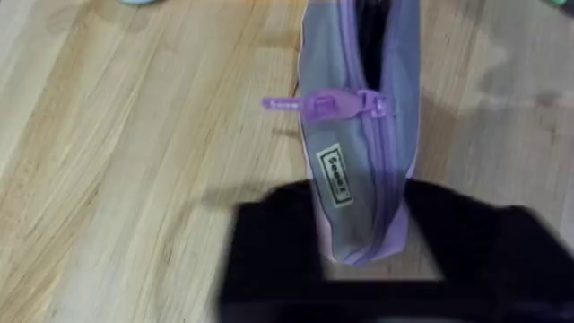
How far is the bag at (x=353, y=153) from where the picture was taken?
About 201 mm.
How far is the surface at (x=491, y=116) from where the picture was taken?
About 267 mm.
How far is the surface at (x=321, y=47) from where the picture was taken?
About 211 mm.
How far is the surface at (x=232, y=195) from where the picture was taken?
About 272 mm.
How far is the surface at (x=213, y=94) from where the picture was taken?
About 290 mm.
